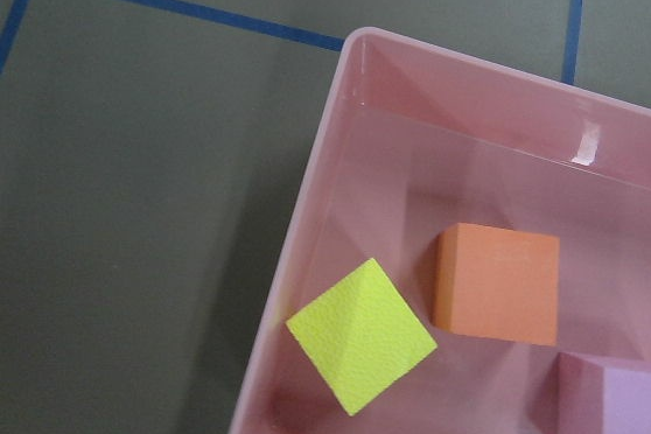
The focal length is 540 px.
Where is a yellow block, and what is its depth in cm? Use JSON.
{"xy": [362, 335], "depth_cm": 30.2}
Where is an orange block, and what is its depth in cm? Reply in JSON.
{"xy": [496, 279], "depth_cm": 31.3}
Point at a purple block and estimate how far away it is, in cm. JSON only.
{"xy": [618, 401], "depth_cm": 30.5}
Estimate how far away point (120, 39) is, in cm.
38.9
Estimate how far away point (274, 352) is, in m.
0.31
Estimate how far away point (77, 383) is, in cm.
34.3
